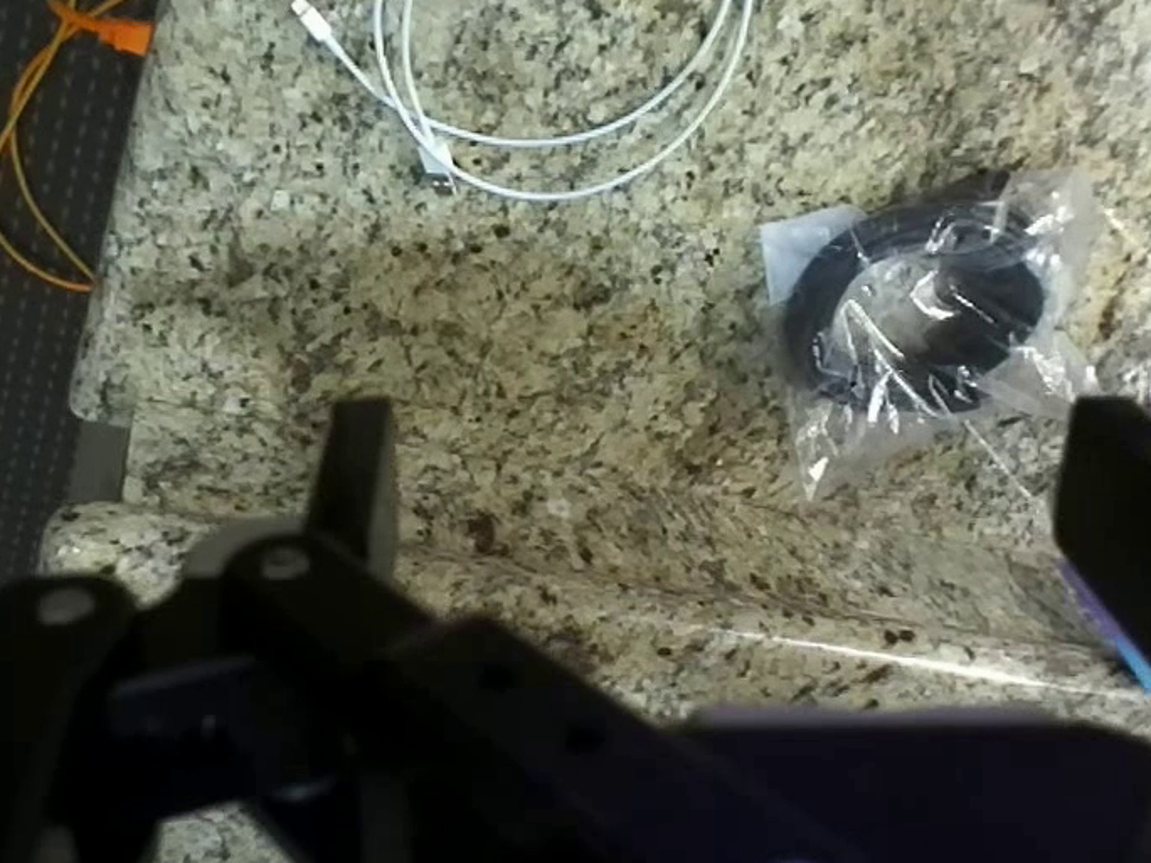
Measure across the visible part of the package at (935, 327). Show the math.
True size ≈ 14.6 cm
Endpoints: (782, 361), (1073, 297)
Apparent size = √((1073 − 782)² + (361 − 297)²) = 298 px
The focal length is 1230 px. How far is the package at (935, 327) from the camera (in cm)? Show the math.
Distance = focal length × true size / apparent size = 1230 × 14.6 / 298 = 60.3 cm
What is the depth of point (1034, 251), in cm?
59.5
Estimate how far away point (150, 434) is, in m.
0.576
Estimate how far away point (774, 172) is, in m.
0.584
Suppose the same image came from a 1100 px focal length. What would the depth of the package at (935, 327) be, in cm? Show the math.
Distance = focal length × true size / apparent size = 1100 × 14.6 / 298 = 53.9 cm
